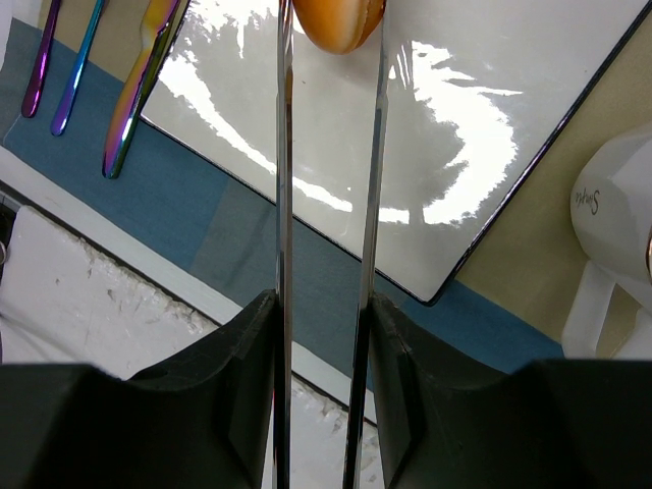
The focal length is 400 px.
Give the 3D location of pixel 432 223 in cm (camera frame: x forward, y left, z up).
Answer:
(22.7, -6.2, 1.1)

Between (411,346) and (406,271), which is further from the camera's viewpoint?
(406,271)

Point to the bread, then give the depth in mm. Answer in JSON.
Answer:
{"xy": [337, 22], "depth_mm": 170}

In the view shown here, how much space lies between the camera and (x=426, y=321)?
0.248 m

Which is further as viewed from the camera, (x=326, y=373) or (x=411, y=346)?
(x=326, y=373)

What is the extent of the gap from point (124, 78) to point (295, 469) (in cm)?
30.9

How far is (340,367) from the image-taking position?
273 millimetres

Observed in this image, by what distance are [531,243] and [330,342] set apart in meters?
0.138

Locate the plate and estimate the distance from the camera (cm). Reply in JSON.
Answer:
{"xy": [489, 153], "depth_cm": 21.1}

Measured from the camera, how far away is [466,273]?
235mm

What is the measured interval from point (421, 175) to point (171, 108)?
0.521 feet

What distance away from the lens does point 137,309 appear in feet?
1.029

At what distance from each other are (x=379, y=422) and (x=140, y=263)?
250 millimetres

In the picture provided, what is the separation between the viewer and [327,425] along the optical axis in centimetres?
29.0

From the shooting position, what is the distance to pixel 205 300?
0.295 m

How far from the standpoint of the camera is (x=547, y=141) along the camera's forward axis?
7.98 inches

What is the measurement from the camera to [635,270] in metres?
0.129

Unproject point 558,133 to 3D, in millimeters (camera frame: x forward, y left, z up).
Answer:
(201, -120, 55)

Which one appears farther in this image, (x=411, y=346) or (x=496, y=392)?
(x=411, y=346)
